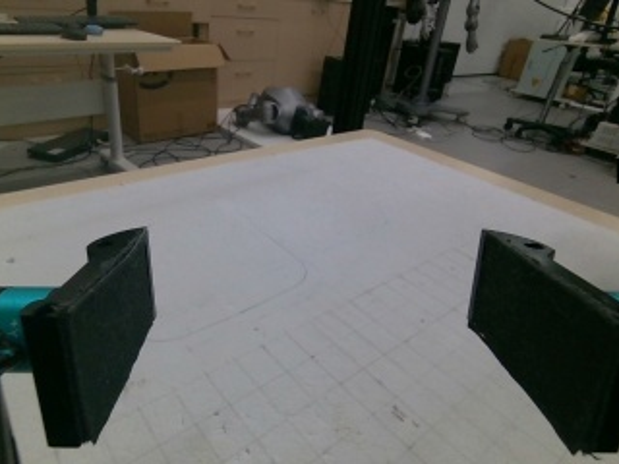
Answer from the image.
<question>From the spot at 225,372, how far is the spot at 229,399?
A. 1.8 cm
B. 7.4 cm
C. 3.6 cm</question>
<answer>A.</answer>
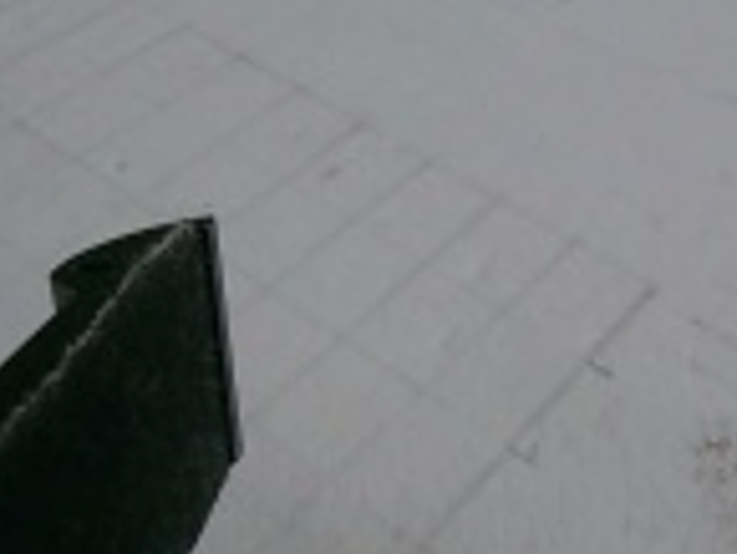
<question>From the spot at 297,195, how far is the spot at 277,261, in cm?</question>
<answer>1.9 cm</answer>
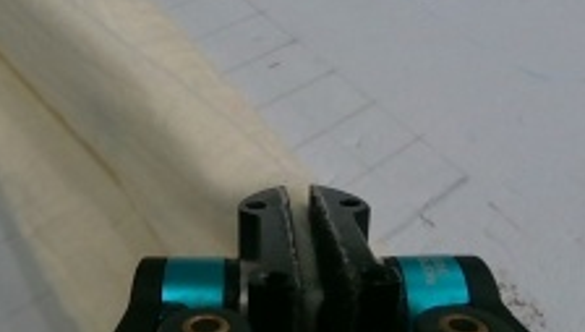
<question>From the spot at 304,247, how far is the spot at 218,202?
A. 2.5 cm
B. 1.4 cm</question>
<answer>A.</answer>
